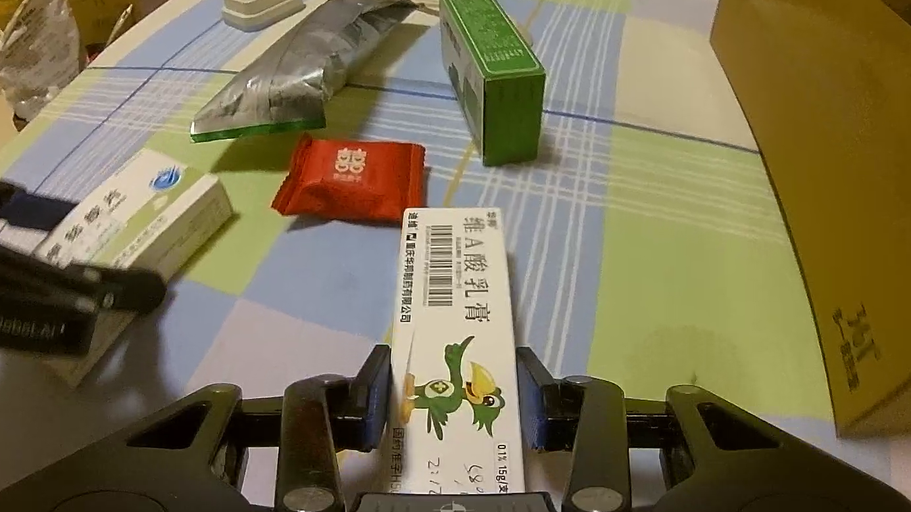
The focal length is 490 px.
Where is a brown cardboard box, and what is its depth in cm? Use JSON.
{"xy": [848, 153], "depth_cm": 15.8}
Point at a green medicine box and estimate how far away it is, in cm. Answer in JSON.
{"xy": [492, 75], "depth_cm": 21.3}
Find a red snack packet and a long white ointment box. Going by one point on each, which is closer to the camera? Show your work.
Red snack packet: pixel (351, 179), depth ≈ 21.7 cm
Long white ointment box: pixel (456, 311), depth ≈ 14.3 cm
Comparison: 14.3 < 21.7
Closer to the camera: long white ointment box
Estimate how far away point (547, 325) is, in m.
0.19
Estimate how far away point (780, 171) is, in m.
0.23
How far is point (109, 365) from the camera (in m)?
0.17
